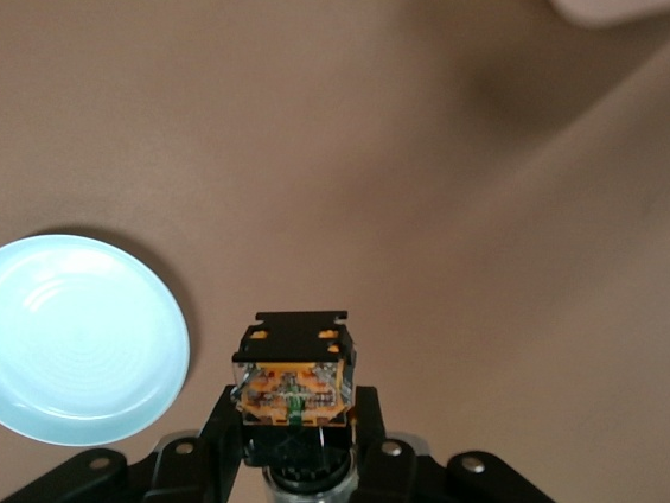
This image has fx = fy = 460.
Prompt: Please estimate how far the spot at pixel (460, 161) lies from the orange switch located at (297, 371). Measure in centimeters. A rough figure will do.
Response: Roughly 30 centimeters.

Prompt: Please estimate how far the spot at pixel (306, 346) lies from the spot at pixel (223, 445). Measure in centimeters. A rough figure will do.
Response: Roughly 4 centimeters.

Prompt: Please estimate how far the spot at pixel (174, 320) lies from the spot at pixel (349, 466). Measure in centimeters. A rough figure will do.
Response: Roughly 27 centimeters.

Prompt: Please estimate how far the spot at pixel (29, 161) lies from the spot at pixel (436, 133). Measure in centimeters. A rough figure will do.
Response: Roughly 32 centimeters.

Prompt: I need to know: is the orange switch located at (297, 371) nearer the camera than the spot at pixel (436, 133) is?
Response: Yes.

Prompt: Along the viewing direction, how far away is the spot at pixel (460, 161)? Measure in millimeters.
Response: Estimated at 382 millimeters.

